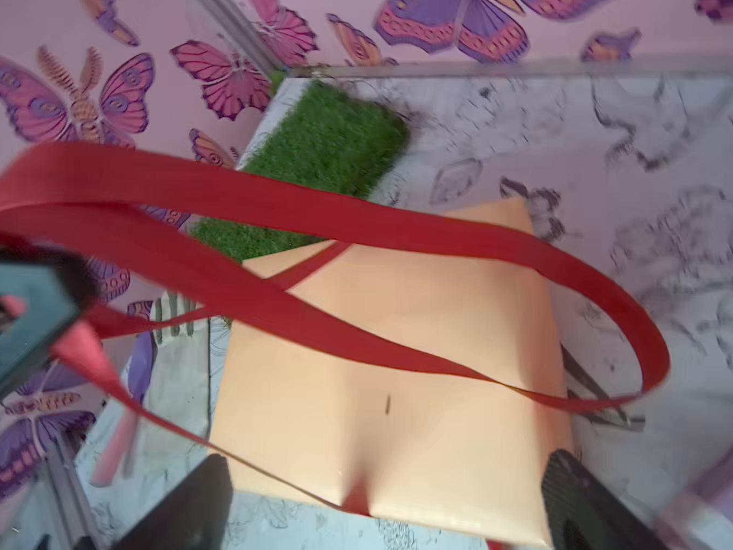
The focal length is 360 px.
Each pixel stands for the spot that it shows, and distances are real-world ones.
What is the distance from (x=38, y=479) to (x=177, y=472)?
0.366m

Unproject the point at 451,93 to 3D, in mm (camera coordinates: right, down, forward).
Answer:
(107, -212, 447)

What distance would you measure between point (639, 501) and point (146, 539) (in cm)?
29.1

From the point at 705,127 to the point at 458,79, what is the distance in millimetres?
260

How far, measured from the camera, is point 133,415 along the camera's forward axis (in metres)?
0.557

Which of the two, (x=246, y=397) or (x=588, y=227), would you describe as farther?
(x=588, y=227)

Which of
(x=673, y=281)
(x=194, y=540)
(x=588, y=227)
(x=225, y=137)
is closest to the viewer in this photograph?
(x=194, y=540)

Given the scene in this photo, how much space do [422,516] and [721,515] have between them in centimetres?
13.7

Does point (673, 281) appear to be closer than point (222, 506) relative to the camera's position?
No

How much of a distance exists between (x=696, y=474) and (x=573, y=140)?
26.8 centimetres

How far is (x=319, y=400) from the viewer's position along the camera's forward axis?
23.3 centimetres

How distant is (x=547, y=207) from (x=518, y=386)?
0.211 meters

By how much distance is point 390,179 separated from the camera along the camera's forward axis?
17.87 inches

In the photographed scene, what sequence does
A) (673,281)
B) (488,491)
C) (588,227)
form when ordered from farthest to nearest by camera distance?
(588,227) → (673,281) → (488,491)

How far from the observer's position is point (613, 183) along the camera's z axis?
309mm

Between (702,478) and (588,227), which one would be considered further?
(588,227)

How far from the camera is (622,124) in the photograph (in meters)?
0.322

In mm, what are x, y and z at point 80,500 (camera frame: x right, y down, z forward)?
(-421, 312, 570)

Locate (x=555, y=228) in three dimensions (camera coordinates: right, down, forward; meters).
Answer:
(0.173, -0.039, 0.323)

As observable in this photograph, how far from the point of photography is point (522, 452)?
17.1cm

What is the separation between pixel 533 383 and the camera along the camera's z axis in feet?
0.597

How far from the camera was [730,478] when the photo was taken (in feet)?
0.549

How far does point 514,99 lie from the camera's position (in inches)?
15.54
